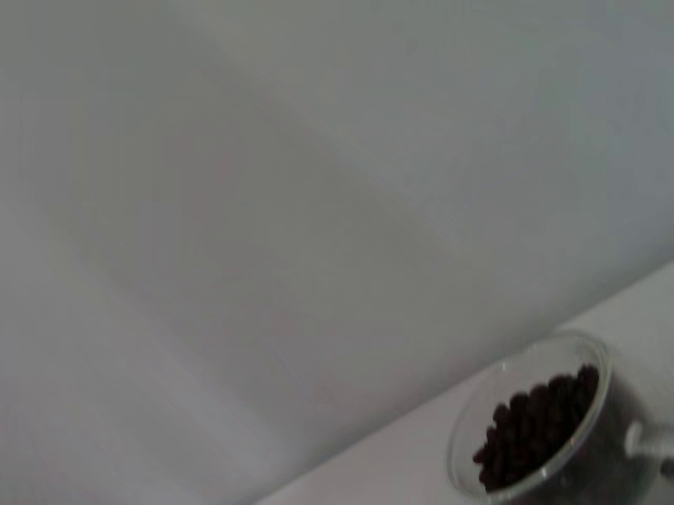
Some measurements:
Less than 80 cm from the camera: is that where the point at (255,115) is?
yes
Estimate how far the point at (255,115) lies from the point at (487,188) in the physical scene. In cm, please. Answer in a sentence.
The point at (255,115) lies at a distance from the point at (487,188) of about 16.7 cm.
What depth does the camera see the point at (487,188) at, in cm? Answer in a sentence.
The range from the camera to the point at (487,188) is 44.3 cm.
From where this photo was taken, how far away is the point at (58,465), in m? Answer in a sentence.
From the lens, the point at (58,465) is about 0.640 m away.
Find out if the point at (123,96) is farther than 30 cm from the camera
yes
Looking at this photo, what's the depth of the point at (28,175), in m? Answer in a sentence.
The z-distance from the camera to the point at (28,175) is 0.469 m.
